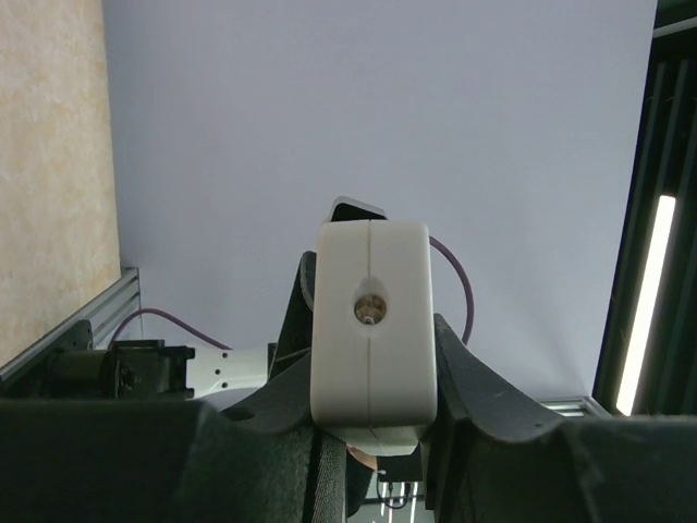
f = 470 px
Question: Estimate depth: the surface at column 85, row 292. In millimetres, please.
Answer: Around 669mm

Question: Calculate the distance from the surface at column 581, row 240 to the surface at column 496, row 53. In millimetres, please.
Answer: Around 399mm

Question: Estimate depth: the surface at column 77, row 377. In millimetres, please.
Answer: Around 550mm

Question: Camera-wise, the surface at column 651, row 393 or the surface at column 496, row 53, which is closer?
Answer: The surface at column 496, row 53

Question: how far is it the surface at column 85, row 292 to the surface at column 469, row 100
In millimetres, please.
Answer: Around 678mm

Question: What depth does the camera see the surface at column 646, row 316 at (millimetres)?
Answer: Around 2177mm

